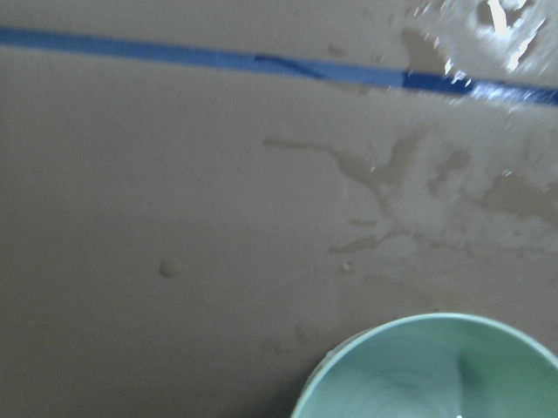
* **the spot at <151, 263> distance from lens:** 18 centimeters.
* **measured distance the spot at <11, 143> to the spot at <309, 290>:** 15 centimeters.
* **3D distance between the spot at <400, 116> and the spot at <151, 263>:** 14 centimeters.
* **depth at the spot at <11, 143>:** 19 centimeters.
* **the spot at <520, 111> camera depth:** 21 centimeters.
